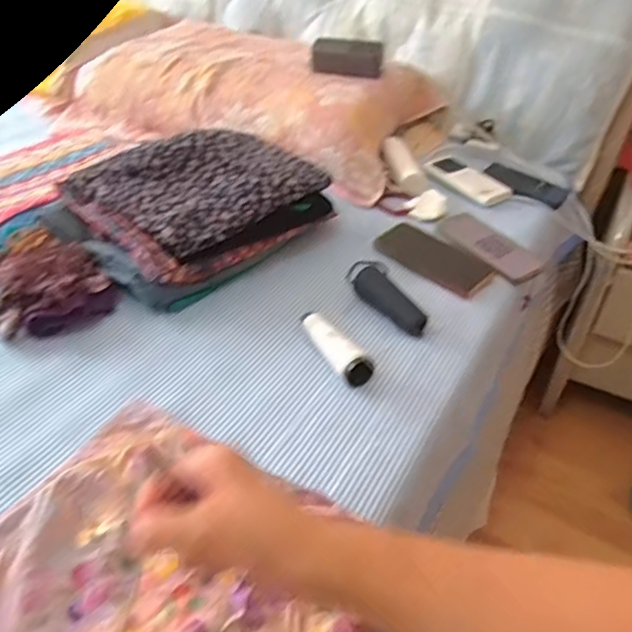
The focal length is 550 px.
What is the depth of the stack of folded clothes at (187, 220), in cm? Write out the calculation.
Edges: (114, 281), (310, 161)
Physical size: about 30.7 cm
Size in the image = sqrt((310 - 114)^2 + (281 - 161)^2) = 230 px
Depth = focal length * physical size / size in the image = 550 * 30.7 / 230 = 73.4 cm
